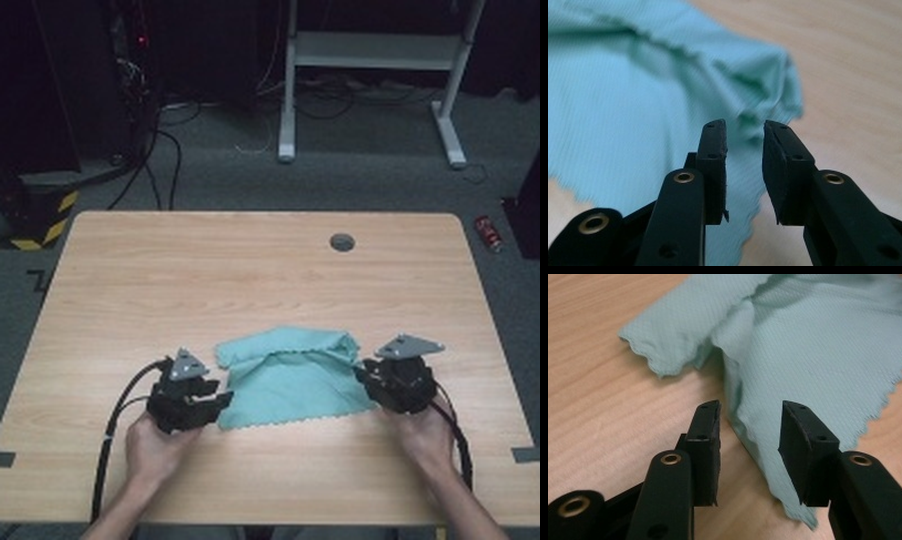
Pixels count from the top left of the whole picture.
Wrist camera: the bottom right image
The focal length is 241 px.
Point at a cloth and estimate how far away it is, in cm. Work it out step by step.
Pixel: (825, 357)
Edges: (674, 290), (878, 414)
Span in the image = √((878 − 674)² + (414 − 290)²) = 239 px
Physical span ≈ 16.1 cm
Depth = focal length × physical span / span in the image = 241 × 16.1 / 239 = 16.2 cm
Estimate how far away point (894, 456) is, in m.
0.138
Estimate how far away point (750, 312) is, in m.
0.168
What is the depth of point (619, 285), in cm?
17.5
